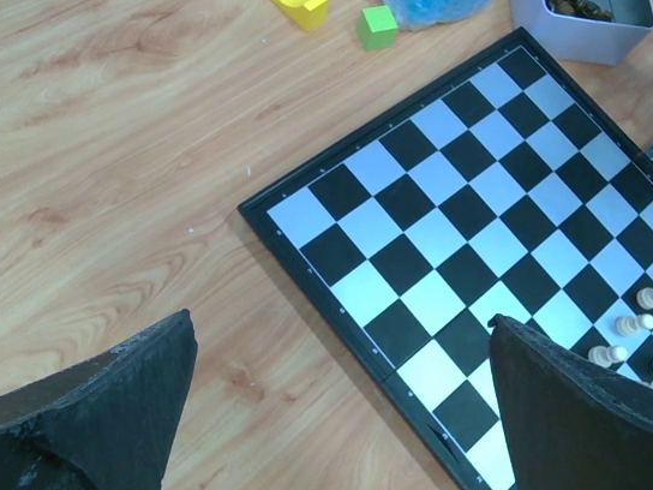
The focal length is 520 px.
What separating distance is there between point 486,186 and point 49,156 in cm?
33.0

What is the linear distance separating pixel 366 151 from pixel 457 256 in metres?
0.106

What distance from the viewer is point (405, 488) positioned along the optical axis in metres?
0.342

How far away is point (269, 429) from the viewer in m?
0.343

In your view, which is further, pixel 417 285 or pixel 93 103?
pixel 93 103

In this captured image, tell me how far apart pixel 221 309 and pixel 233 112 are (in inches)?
6.35

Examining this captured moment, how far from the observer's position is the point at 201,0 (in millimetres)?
455

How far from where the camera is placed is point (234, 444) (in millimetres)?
337

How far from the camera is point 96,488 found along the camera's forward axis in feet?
0.296

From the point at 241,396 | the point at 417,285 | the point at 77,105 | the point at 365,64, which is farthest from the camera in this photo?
the point at 365,64

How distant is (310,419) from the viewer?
349mm

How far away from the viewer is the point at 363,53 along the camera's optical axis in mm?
462

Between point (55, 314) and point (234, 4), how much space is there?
0.295 meters

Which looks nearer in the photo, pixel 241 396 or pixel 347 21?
pixel 241 396

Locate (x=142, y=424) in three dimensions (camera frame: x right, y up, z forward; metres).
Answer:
(-0.039, -0.038, 0.110)

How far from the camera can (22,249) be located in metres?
0.361

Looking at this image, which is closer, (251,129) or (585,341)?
(585,341)

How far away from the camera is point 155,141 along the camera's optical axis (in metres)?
0.403

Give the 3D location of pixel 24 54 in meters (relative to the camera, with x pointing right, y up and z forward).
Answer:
(-0.233, 0.147, 0.413)

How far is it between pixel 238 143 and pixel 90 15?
0.164 meters

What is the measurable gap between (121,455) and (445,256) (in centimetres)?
31.2

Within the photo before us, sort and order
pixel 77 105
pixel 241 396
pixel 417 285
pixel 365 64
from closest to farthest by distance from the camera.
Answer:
pixel 241 396 < pixel 417 285 < pixel 77 105 < pixel 365 64

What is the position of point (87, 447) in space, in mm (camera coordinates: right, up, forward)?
(-40, -34, 87)
